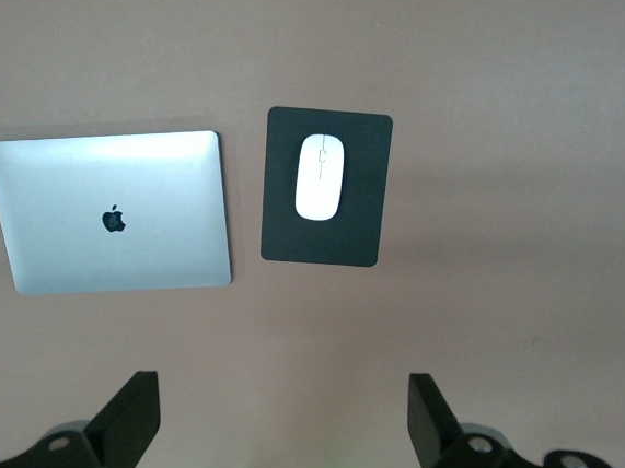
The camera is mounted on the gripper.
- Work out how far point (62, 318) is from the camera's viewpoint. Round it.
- 61 cm
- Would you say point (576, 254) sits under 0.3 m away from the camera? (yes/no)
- no
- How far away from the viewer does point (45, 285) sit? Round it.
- 60 cm
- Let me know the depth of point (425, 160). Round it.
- 57 cm
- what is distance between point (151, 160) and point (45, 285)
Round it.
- 24 cm
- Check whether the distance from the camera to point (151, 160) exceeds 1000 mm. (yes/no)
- no
